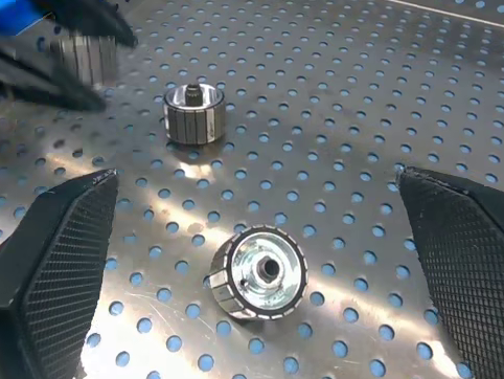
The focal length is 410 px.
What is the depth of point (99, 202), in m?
0.088
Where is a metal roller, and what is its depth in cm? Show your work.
Pixel: (193, 105)
Edges: (165, 114), (224, 114)
Size in the image = 224 - 165 = 59 px
Real size ≈ 3.5 cm
Distance = focal length · real size / size in the image = 410 · 3.5 / 59 = 24.3 cm
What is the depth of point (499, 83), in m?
0.303
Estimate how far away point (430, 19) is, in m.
0.365
